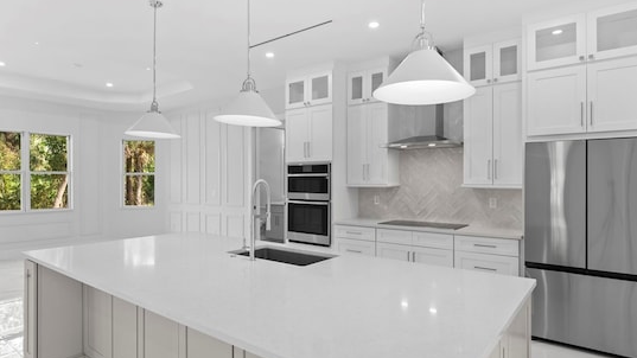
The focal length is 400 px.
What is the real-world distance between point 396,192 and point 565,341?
2165 mm

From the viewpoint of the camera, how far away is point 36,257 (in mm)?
2384

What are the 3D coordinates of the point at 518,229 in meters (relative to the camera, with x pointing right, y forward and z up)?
(1.92, 3.86, -0.48)

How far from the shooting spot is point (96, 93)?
22.3 feet

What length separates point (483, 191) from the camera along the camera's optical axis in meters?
4.12

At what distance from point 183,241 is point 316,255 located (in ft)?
3.69

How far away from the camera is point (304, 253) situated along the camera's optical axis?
2.56 m

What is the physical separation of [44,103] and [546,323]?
25.4 ft

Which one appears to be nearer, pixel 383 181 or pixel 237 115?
pixel 237 115

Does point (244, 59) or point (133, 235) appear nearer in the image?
point (244, 59)

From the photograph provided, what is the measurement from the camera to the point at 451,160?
14.2 ft

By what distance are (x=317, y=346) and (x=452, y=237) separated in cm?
283

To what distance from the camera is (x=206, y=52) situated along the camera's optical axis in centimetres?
440

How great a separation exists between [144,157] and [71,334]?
568 cm

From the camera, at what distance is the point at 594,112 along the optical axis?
3111 mm

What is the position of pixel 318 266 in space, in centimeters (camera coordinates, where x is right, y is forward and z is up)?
(0, 216, -47)

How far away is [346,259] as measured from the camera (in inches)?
93.0

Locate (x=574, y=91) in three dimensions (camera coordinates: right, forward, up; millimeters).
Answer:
(2017, 3203, 685)

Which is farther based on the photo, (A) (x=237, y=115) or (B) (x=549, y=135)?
(B) (x=549, y=135)

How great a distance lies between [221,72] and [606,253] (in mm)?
4466

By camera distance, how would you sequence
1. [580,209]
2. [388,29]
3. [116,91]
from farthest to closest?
[116,91]
[388,29]
[580,209]

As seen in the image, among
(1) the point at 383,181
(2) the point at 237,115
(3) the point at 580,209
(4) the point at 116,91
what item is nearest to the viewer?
(2) the point at 237,115

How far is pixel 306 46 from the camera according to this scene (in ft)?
13.7
